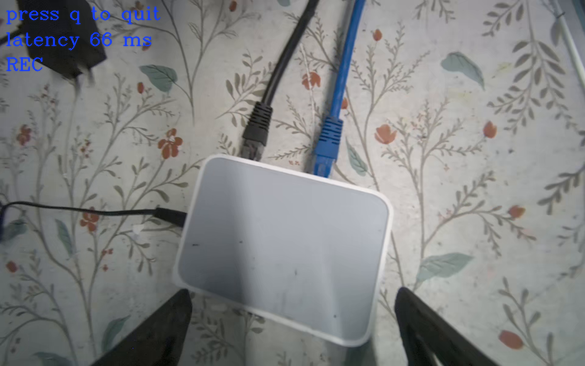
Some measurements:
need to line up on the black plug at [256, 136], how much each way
0.8 inches left, 2.3 inches up.
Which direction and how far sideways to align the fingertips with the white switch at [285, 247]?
0.1 inches left.
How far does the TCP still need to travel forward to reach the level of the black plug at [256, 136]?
Approx. 2.2 inches.
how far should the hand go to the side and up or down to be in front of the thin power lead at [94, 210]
5.4 inches left, 0.3 inches up.
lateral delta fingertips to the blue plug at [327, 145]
0.8 inches right.
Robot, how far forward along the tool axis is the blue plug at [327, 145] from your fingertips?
Approx. 1.9 inches.
